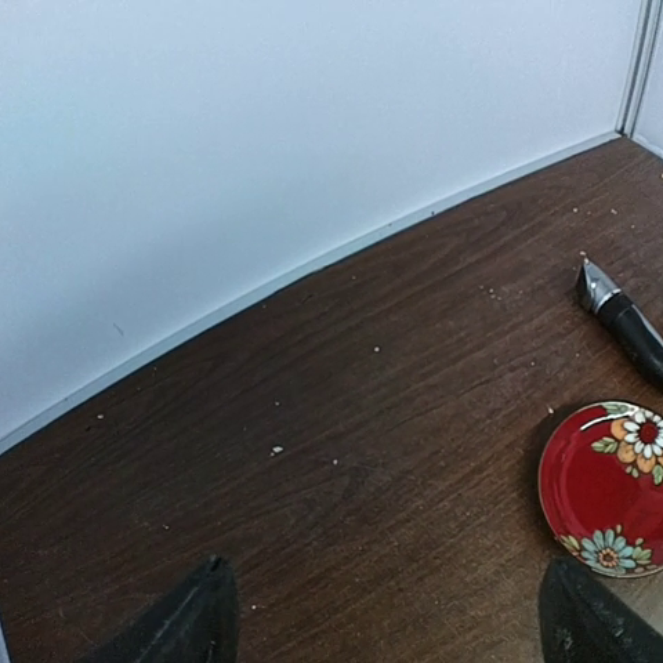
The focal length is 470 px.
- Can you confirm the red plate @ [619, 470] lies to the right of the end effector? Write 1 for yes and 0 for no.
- 1
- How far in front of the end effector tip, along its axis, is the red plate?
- 22.2 cm
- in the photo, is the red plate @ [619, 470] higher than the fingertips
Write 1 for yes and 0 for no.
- 1
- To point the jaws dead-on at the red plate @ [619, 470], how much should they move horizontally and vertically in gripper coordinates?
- right by 19.9 cm / down by 16.0 cm
